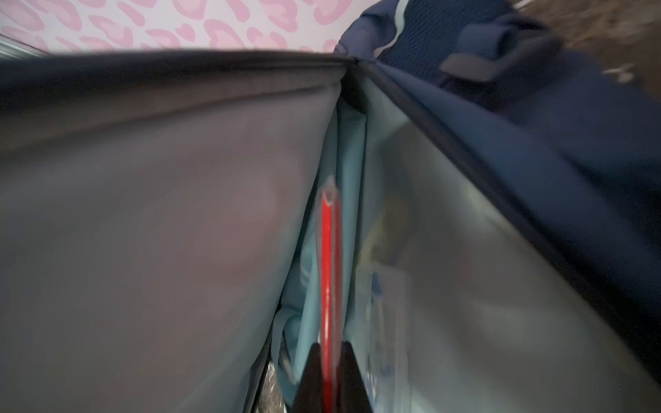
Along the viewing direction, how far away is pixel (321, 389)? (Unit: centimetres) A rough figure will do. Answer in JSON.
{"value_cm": 7}
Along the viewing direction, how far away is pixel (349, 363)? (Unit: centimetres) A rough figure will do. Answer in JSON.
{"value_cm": 8}
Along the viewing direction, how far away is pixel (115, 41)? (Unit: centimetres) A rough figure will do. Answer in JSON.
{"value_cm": 46}
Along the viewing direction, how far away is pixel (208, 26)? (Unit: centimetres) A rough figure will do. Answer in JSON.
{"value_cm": 40}
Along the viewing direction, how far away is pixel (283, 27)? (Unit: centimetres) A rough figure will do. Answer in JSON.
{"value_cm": 38}
